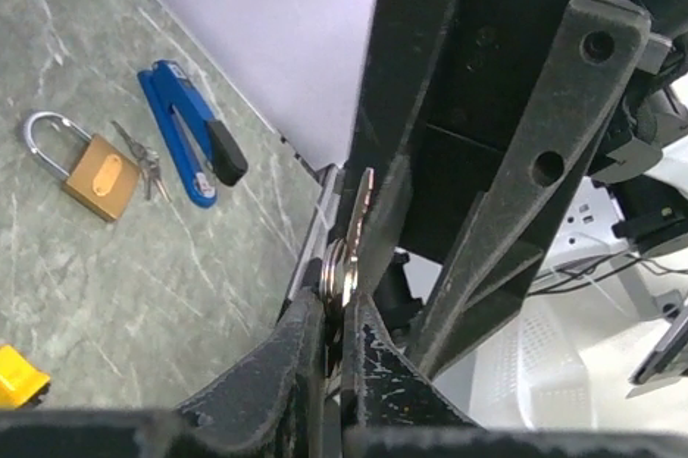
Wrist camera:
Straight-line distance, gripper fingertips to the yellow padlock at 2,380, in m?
0.308m
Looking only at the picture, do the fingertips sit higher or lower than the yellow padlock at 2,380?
higher
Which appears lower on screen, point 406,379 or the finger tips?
point 406,379
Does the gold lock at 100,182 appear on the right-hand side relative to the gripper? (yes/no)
no
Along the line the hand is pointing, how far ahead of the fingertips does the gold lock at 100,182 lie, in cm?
27.8cm
